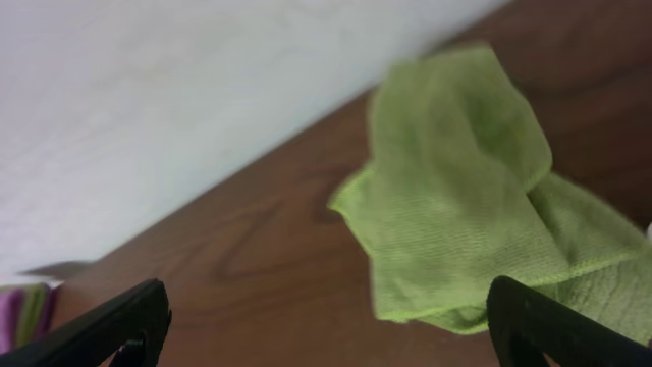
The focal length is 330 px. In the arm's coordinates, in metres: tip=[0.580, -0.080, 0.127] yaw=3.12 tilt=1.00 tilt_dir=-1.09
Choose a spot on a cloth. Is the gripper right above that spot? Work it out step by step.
Cloth: at (460, 212)
Spot straight below the gripper: (443, 311)
Offset right in the picture: about 0.018 m
Offset up in the picture: about 0.047 m
Picture right, in the arm's axes = (cos(yaw), sin(yaw)) = (cos(3.12), sin(3.12)) = (-1.000, 0.022)
Picture up, in the arm's axes = (-sin(yaw), cos(yaw)) = (-0.022, -1.000)
Move = offset right * picture right + offset up * picture up = 0.018 * (-1.000, 0.022) + 0.047 * (-0.022, -1.000) = (-0.019, -0.047) m
New position = tip + move = (0.580, -0.080) + (-0.019, -0.047) = (0.561, -0.127) m
Distance to move = sqrt((-0.019)^2 + (-0.047)^2) = 0.051 m
Lined up (within 0.02 m)? 0.051 >= 0.02, so no
